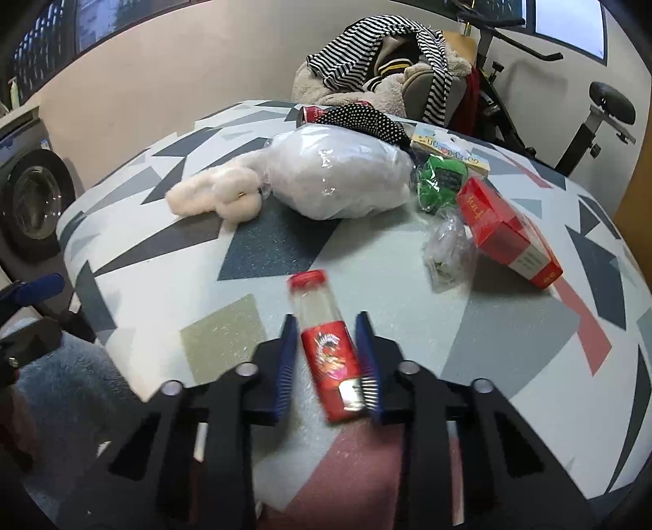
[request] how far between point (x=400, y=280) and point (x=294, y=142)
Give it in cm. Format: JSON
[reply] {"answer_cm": 11.3}
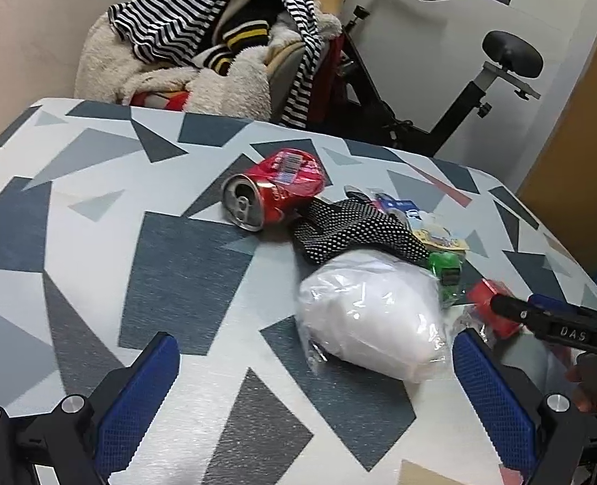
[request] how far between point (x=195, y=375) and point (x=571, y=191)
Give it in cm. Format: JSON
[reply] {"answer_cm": 79.9}
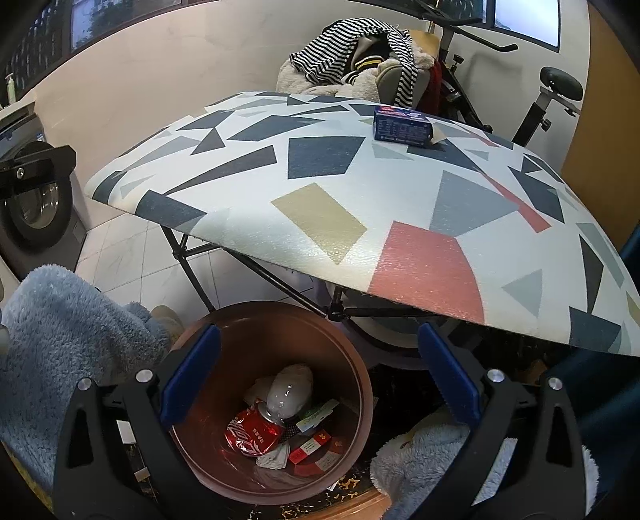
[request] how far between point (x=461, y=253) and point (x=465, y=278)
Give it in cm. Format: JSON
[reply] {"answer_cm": 2.5}
